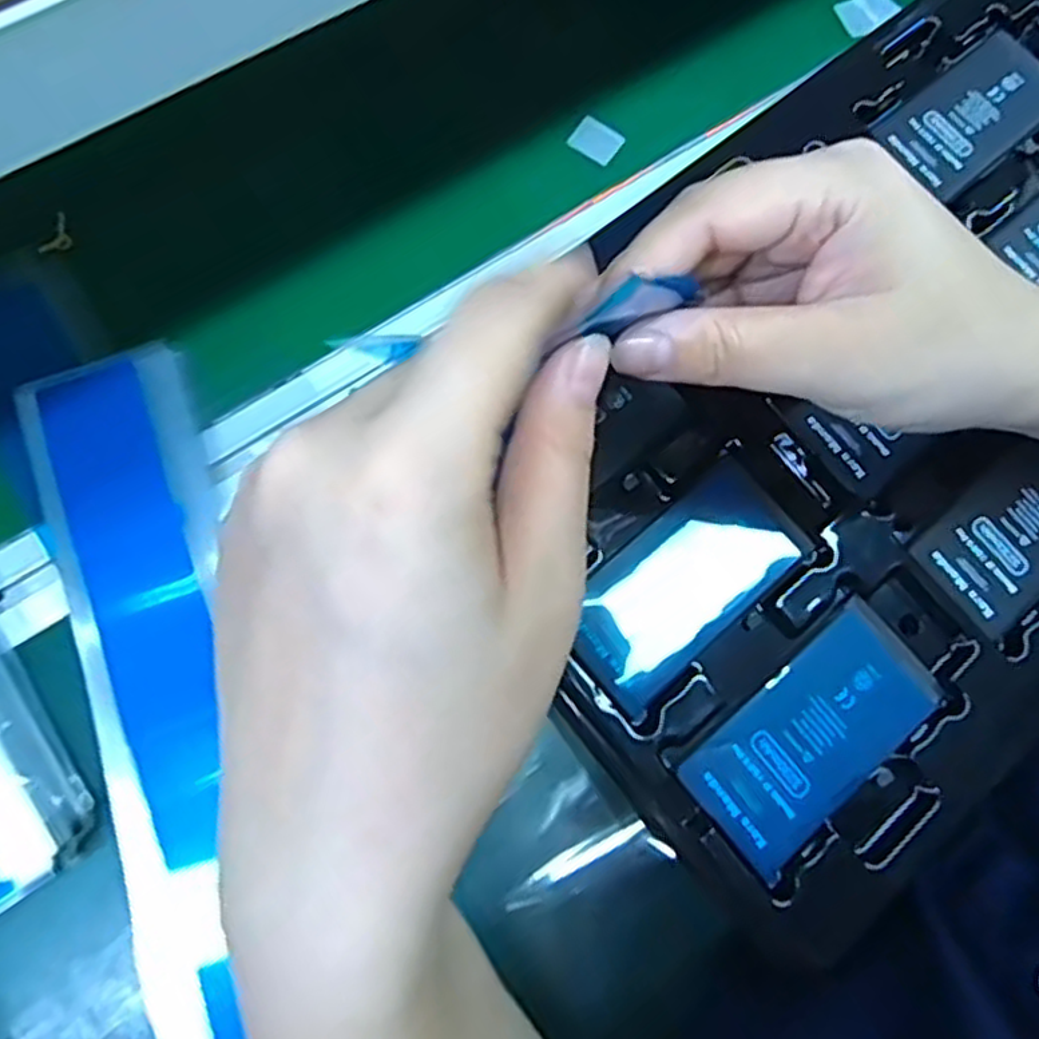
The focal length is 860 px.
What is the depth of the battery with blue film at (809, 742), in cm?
27.8
